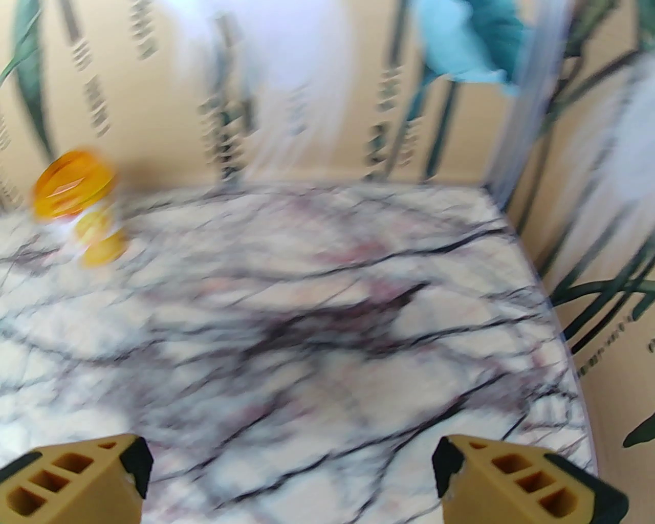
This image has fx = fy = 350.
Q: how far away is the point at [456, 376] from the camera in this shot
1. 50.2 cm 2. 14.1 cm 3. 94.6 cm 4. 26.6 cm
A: 4
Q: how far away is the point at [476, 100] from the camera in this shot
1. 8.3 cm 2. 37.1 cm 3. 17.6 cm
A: 2
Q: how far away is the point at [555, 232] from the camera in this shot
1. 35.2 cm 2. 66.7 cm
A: 1
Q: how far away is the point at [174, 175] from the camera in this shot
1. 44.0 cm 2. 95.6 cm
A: 1
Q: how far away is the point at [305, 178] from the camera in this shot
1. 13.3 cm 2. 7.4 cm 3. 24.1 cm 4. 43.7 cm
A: 4
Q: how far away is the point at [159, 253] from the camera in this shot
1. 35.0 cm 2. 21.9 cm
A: 1
